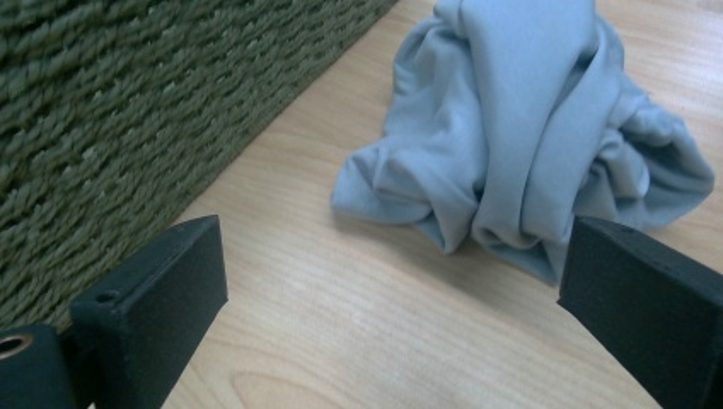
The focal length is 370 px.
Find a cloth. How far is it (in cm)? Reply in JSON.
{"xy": [529, 135], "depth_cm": 12.6}
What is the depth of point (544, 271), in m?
0.175
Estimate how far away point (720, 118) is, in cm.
24.0
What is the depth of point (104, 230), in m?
0.155
